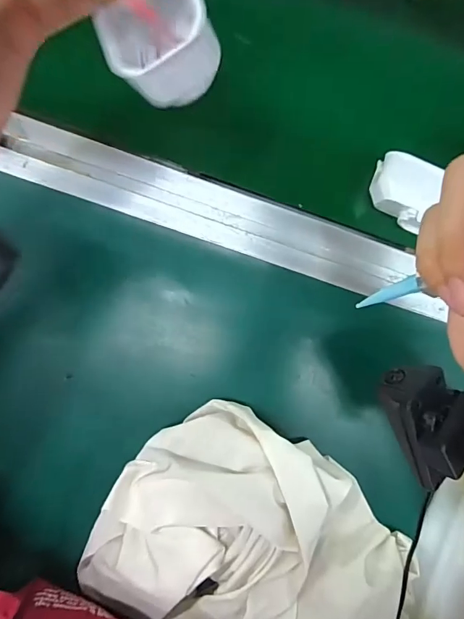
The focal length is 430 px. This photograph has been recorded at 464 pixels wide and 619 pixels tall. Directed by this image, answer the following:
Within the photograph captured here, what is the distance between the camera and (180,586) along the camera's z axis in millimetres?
270

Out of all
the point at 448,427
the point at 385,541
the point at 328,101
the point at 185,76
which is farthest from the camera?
the point at 328,101

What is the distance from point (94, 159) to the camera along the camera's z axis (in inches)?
12.65

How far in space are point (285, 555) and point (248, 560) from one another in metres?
0.03

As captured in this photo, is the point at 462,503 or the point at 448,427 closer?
the point at 448,427

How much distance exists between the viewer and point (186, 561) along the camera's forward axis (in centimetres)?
27.3

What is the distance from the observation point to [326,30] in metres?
0.32

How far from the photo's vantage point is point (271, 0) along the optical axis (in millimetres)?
314

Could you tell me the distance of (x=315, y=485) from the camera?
0.880 ft

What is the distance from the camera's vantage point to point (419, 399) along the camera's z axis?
20.1 centimetres

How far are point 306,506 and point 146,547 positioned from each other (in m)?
0.11

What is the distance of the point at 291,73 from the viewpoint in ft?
1.08

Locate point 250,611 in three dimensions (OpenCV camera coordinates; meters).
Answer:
(0.012, 0.201, 0.264)

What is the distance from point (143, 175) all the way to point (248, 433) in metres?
0.20

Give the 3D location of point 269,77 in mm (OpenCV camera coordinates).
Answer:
(29, -167, 330)

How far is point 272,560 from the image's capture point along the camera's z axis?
10.47 inches

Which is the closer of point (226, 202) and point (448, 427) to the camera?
point (448, 427)

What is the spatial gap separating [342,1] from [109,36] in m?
0.19

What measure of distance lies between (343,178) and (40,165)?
21.8cm

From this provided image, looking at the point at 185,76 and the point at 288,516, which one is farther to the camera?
the point at 288,516

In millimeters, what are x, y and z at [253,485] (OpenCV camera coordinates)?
(14, 113, 263)

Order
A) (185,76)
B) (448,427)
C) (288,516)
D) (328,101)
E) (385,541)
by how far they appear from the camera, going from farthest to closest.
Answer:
1. (328,101)
2. (385,541)
3. (288,516)
4. (185,76)
5. (448,427)

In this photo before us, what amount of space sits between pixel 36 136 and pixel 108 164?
0.05 meters
